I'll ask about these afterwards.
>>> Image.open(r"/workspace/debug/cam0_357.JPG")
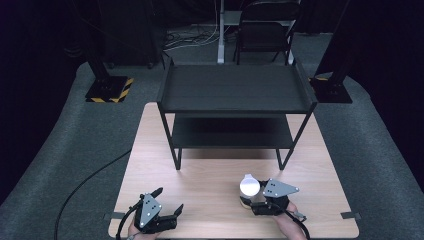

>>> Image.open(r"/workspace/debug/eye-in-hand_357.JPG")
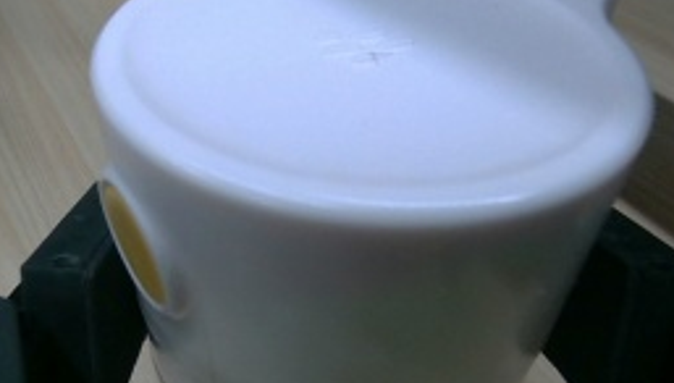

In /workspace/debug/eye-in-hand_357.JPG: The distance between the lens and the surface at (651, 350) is 3.0 inches.
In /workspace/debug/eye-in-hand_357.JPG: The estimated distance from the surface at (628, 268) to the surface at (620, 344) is 0.4 inches.
